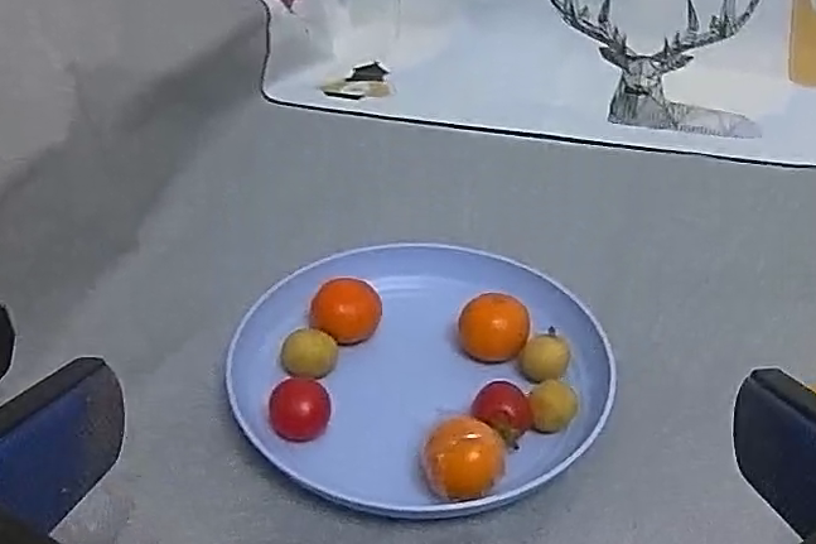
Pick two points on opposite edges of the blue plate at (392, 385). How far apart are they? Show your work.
Real span ≈ 19.7 cm
Edges: (227, 381), (614, 381)
Apparent span = 614 − 227 = 387 px
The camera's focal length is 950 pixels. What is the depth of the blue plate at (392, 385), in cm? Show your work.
Distance from the camera = focal length × real span / apparent span = 950 × 19.7 / 387 = 48.4 cm
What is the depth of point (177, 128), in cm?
62.4
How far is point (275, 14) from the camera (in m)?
0.755
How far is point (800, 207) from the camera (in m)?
0.627
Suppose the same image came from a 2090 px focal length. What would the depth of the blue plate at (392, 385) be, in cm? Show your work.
Distance from the camera = focal length × real span / apparent span = 2090 × 19.7 / 387 = 106.4 cm
